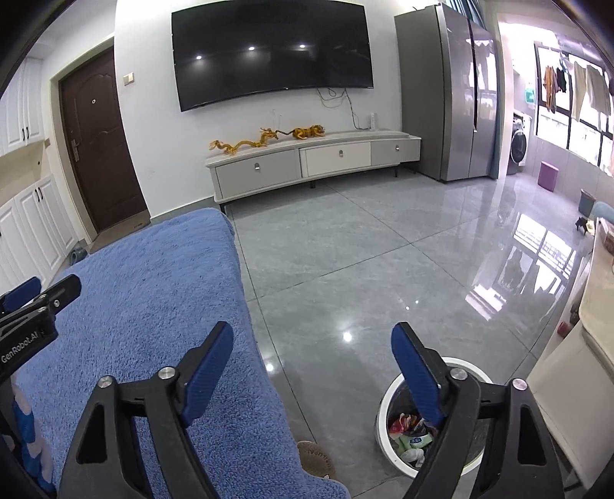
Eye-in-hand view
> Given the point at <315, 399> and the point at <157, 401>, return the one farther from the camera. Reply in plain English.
The point at <315, 399> is deeper.
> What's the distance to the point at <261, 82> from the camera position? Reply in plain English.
Somewhere near 131 cm.
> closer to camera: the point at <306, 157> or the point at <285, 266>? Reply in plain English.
That would be the point at <285, 266>.
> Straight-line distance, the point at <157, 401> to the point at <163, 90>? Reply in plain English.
They're about 192 cm apart.
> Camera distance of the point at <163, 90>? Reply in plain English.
109 cm.
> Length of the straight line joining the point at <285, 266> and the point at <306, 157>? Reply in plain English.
Around 91 cm, point to point.
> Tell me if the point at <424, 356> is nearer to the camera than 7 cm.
No.
